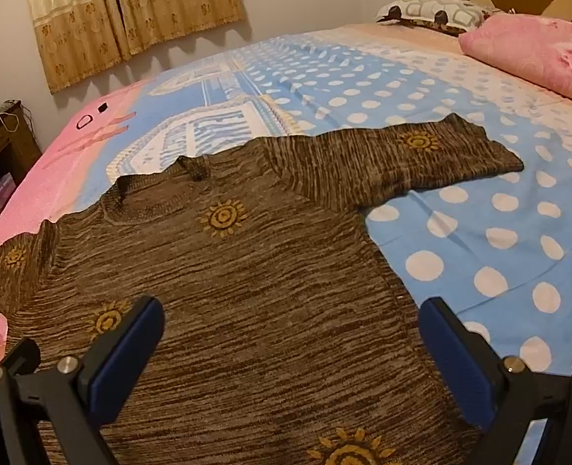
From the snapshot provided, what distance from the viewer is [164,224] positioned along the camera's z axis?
1.098 feet

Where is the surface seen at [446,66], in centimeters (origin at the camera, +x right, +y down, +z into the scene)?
(38.6, -39.3, 58.0)

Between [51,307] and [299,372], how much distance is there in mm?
286

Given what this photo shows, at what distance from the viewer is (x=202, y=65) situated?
103.4cm

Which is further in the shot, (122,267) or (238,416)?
(122,267)

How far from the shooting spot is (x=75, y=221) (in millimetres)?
379

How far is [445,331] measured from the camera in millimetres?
84

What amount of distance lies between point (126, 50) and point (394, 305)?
2.177 metres

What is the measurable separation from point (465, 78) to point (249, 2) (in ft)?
6.025

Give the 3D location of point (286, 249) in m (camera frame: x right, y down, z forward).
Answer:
(0.001, 0.015, 0.266)

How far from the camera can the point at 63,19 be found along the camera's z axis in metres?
1.245

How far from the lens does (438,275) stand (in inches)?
8.74

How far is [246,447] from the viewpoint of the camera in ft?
0.519

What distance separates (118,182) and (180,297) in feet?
0.834

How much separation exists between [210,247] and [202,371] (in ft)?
0.421

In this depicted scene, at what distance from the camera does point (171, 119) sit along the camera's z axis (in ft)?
1.983

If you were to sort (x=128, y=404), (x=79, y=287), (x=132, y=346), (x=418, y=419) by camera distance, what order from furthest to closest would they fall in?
(x=79, y=287)
(x=128, y=404)
(x=418, y=419)
(x=132, y=346)

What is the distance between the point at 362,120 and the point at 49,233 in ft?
1.682

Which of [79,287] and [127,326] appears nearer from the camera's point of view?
[127,326]

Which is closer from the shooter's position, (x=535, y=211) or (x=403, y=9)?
(x=535, y=211)

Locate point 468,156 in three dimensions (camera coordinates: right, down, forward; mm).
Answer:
(217, -88, 309)

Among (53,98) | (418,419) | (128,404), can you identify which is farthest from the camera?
(53,98)

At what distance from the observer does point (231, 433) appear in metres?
0.165
